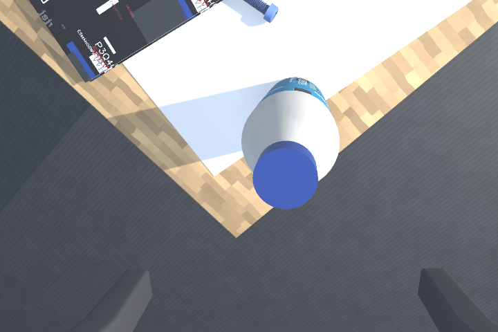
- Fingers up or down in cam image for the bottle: Up.
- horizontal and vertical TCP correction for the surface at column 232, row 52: Left 5 centimeters; up 8 centimeters.
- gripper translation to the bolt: Left 2 centimeters; up 11 centimeters; forward 24 centimeters.
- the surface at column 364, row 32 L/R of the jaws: Right.
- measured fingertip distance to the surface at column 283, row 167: 5 centimeters.
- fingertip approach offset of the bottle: 5 centimeters.
